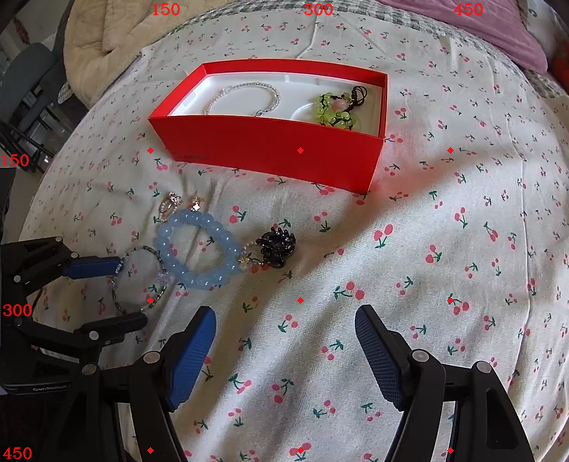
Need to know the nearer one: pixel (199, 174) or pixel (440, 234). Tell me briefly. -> Pixel (440, 234) is in front.
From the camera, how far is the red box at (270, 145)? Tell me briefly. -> 15.5cm from the camera.
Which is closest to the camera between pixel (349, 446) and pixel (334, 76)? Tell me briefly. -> I'd say pixel (349, 446).
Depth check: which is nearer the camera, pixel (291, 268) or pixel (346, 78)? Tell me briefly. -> It's pixel (291, 268).
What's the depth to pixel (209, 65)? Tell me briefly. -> Roughly 19.0cm from the viewpoint.
